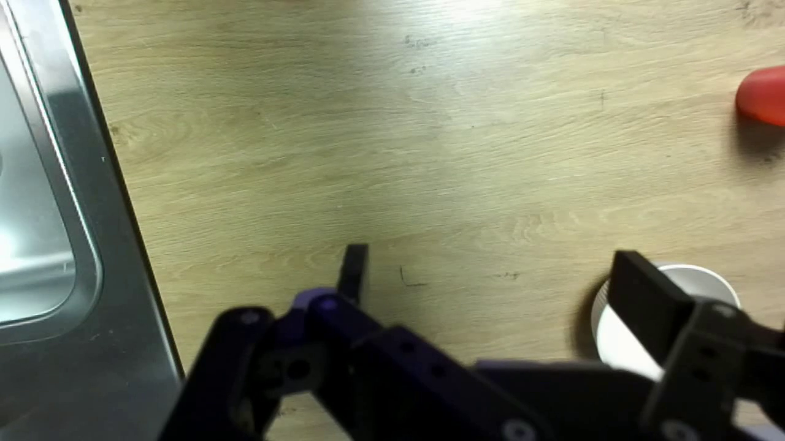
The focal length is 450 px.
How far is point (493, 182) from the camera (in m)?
0.484
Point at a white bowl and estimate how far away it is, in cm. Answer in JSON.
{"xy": [625, 346], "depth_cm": 51.4}
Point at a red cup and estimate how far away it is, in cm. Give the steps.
Pixel: (766, 97)
Endpoints: (759, 69), (759, 122)
Span in pixels = 122 - 69 = 53 px
Actual span ≈ 5.1 cm
Depth = focal length * actual span / span in pixels = 450 * 5.1 / 53 = 43.3 cm
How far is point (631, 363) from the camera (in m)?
0.506
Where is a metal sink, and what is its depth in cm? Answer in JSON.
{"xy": [37, 203], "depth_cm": 48.5}
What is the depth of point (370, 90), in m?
0.458
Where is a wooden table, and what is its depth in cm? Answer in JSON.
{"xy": [430, 153], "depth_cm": 47.5}
